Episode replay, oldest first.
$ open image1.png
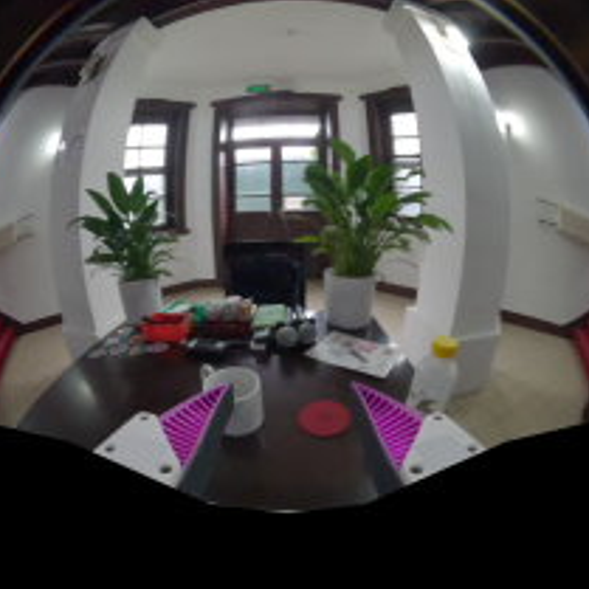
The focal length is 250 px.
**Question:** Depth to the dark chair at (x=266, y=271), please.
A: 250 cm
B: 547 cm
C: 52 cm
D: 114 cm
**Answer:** D: 114 cm

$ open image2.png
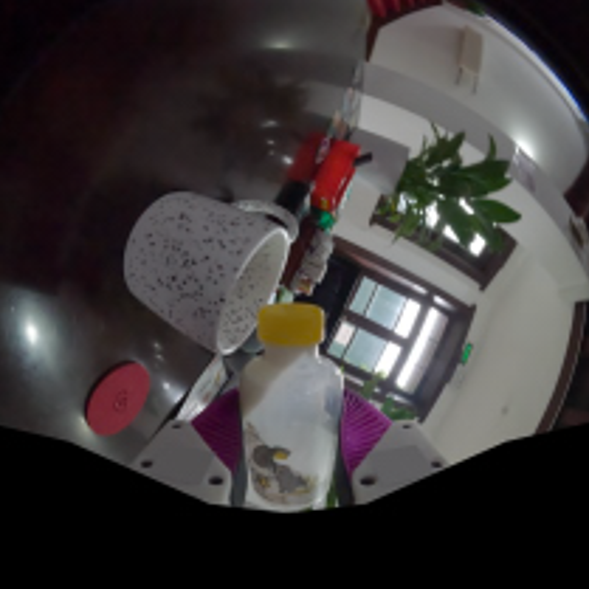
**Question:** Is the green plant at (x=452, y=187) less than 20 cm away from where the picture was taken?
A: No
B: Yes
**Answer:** A: No

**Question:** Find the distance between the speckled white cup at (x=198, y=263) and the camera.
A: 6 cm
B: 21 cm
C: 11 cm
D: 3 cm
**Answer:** C: 11 cm

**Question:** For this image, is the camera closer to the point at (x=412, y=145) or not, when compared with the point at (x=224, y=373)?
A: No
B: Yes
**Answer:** A: No

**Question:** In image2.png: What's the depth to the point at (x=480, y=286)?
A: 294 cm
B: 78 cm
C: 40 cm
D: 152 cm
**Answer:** A: 294 cm

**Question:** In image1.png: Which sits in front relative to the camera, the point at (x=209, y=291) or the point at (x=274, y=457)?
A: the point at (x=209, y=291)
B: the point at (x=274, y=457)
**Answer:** B: the point at (x=274, y=457)

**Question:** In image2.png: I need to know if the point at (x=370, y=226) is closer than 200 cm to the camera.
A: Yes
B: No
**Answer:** B: No

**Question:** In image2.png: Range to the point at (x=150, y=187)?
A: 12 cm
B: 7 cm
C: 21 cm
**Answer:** A: 12 cm

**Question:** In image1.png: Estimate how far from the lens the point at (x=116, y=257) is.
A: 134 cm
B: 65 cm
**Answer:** B: 65 cm

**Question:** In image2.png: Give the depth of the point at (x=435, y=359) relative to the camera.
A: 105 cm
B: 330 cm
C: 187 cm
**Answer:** B: 330 cm

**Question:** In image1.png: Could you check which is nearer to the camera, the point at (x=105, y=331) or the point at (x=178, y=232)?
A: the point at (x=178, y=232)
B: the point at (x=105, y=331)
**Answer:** B: the point at (x=105, y=331)

